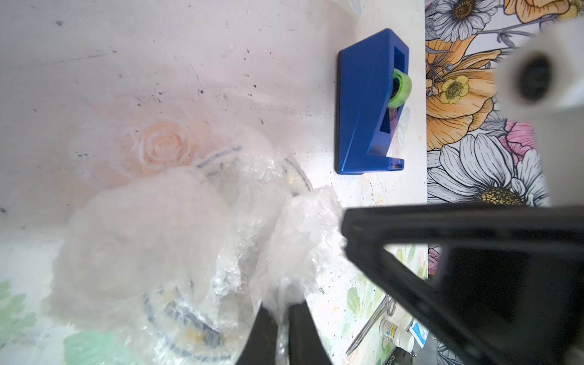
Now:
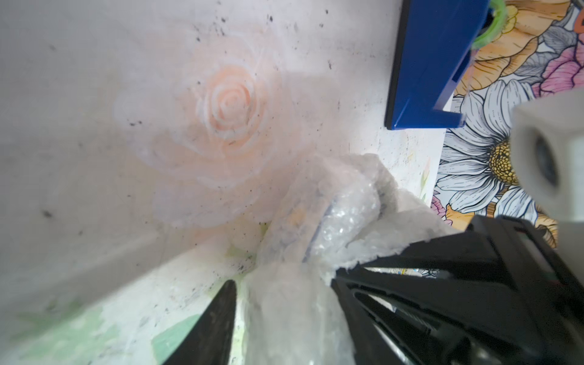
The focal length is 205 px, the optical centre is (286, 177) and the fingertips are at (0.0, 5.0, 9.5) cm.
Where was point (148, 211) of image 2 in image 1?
[81, 218]
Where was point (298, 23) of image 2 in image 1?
[227, 93]
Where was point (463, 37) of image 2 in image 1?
[378, 98]
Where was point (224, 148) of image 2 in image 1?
[155, 176]
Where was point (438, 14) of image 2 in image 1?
[360, 84]
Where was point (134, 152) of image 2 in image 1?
[78, 174]
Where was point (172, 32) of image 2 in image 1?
[118, 101]
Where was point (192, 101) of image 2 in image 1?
[130, 143]
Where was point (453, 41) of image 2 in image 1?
[372, 102]
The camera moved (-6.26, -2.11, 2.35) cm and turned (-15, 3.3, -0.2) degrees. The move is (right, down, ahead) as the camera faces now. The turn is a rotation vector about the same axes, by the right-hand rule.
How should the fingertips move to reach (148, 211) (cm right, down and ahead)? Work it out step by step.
In image 1: (81, 218)
Lens distortion: small
Corrected for the turn = (81, 218) rotated by (15, -3.3, 0.2) degrees = (60, 164)
Shift in x = 60 - 148 = -88 px
Pixels from centre = 60 - 286 = -226 px
Depth = (focal length * move right - pixels from centre * move ahead) / shift = (205 * (-6.26) - (-226) * 2.35) / (-88) = (-1283.3 - (-531.1)) / (-88) = -752.2 / (-88) = 8.5 cm
Right of the camera = (x - centre x) * depth / focal length = (148 - 286) * 8.5 / 205 = -5.7 cm
Down from the camera = (y - centre y) * depth / focal length = (211 - 177) * 8.5 / 205 = 1.4 cm
Offset = (right, down, depth) - fingertips = (-5.7, 1.4, 8.5) - (0.0, 5.0, 9.5) = (-5.7, -3.6, -1.0) cm
Would closing now pinch that exact spot? no
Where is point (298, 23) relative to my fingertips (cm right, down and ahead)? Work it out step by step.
In image 1: (227, 93)
Lens distortion: small
Corrected for the turn = (227, 93) rotated by (15, -3.3, 0.2) degrees = (203, 18)
Shift in x = 203 - 298 = -95 px
Pixels from centre = 203 - 286 = -83 px
Depth = (focal length * move right - pixels from centre * move ahead) / shift = (205 * (-6.26) - (-83) * 2.35) / (-95) = (-1283.3 - (-195.05)) / (-95) = -1088.25 / (-95) = 11.5 cm
Right of the camera: about 0.7 cm
Down from the camera: about -8.2 cm
Offset = (right, down, depth) - fingertips = (0.7, -8.2, 11.5) - (0.0, 5.0, 9.5) = (0.7, -13.2, 2.0) cm
Would closing now pinch that exact spot? no
